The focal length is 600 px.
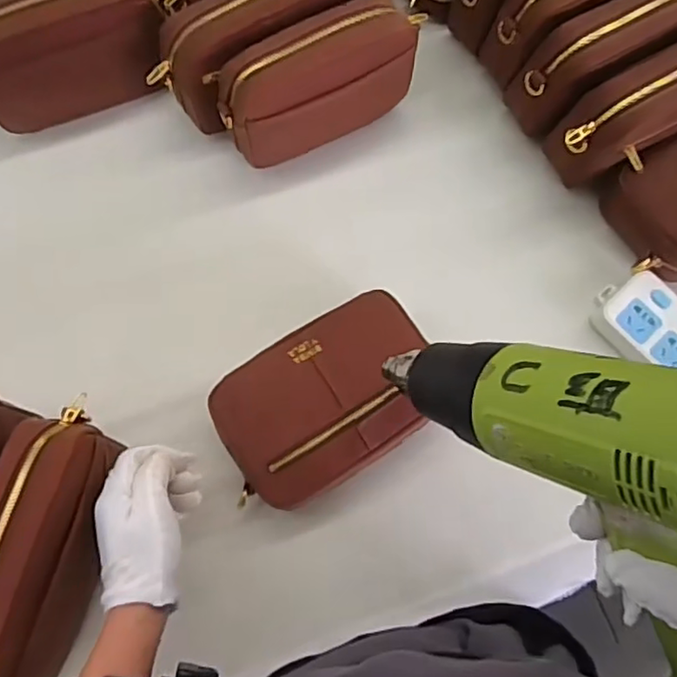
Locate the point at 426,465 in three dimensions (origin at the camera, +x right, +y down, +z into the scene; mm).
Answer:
(75, 108, 530)

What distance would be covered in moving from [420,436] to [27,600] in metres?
0.317

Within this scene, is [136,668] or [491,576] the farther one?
[491,576]

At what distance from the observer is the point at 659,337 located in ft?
1.850

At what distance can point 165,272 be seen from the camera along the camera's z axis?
23.74 inches

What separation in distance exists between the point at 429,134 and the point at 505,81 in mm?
93

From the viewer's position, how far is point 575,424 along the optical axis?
284mm

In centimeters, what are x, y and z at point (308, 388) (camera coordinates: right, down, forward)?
(-2.6, 3.9, 49.9)

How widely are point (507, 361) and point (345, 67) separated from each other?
13.30 inches

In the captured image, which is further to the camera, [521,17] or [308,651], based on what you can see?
[521,17]

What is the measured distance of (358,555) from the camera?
1.700 feet

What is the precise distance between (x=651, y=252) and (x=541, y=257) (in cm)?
9.7

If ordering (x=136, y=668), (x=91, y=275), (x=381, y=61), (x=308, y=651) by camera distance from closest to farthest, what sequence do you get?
1. (x=136, y=668)
2. (x=308, y=651)
3. (x=381, y=61)
4. (x=91, y=275)

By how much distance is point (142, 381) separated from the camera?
58.6cm

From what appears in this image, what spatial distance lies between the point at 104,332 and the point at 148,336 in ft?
0.144

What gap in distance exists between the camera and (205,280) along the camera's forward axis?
604mm

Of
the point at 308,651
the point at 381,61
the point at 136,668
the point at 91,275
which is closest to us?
the point at 136,668

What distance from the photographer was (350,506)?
0.529 meters

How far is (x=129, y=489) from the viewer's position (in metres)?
0.438

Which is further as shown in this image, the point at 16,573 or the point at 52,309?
the point at 52,309

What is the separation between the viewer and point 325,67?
0.529 meters

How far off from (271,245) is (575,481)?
0.403m

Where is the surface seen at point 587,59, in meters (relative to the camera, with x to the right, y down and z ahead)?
(0.221, -0.252, 0.538)
